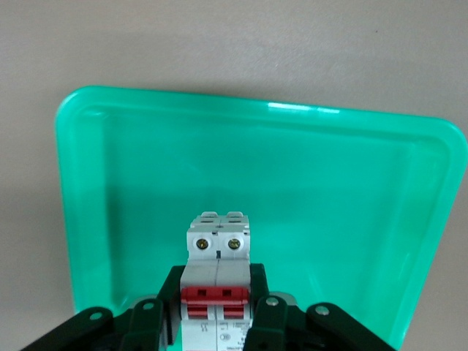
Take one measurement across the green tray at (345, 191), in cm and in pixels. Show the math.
Actual span ≈ 33.1 cm
Edges: (63, 195), (440, 236)
Apparent span = sqrt((440 - 63)^2 + (236 - 195)^2) = 379 px
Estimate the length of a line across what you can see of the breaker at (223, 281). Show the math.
Actual span ≈ 3.4 cm
Edges: (180, 281), (250, 281)
Apparent span = 250 - 180 = 70 px
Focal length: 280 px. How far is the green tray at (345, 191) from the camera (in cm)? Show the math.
Depth = focal length * actual span / apparent span = 280 * 33.1 / 379 = 24.5 cm
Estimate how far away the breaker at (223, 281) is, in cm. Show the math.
Depth = focal length * actual span / apparent span = 280 * 3.4 / 70 = 13.6 cm
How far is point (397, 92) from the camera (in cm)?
24.0
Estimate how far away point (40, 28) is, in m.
0.227
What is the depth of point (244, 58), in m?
0.233
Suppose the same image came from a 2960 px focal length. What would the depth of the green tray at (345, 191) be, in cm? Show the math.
Depth = focal length * actual span / apparent span = 2960 * 33.1 / 379 = 258.5 cm
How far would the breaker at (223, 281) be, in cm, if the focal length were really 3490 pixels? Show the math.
Depth = focal length * actual span / apparent span = 3490 * 3.4 / 70 = 169.5 cm
